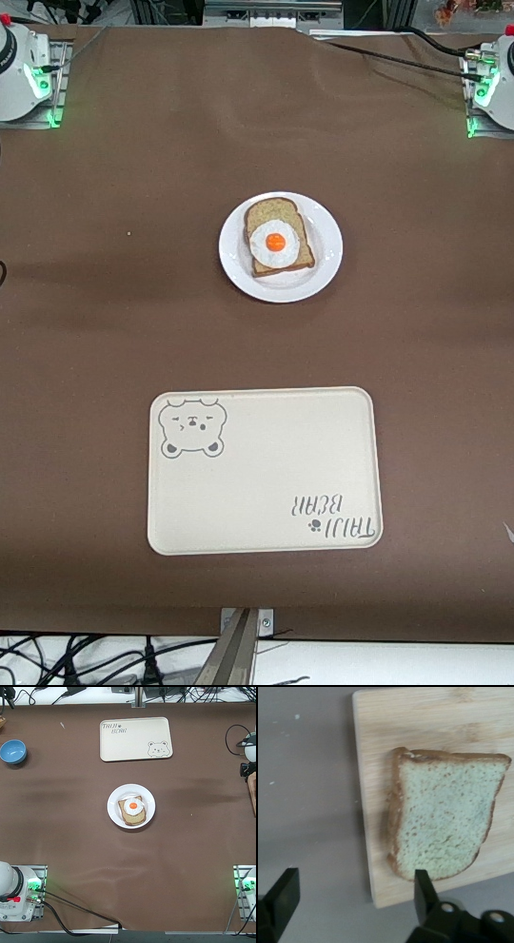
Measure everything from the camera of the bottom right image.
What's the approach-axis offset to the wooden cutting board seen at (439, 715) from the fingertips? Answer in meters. 0.076 meters
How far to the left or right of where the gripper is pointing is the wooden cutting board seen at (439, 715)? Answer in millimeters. right by 69 millimeters
